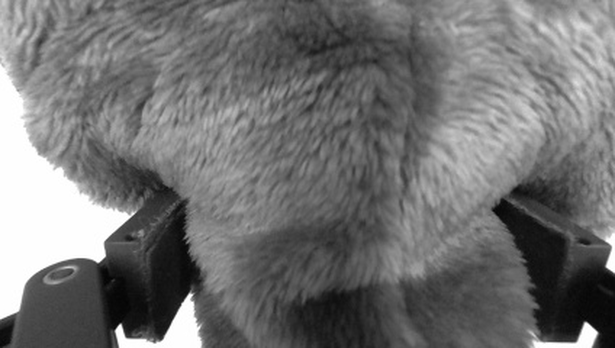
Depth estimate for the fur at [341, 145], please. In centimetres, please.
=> 6.5 centimetres
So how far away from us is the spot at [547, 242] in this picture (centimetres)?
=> 6.9 centimetres
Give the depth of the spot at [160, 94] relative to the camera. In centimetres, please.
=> 7.0 centimetres
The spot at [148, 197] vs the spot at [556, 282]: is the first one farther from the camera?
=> yes
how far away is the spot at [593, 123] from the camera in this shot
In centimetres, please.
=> 7.2 centimetres
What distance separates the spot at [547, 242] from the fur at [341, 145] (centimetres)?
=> 5.1 centimetres
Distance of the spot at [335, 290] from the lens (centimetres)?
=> 6.8 centimetres
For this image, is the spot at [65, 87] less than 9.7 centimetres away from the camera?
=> yes
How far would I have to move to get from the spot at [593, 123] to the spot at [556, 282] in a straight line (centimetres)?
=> 3.7 centimetres
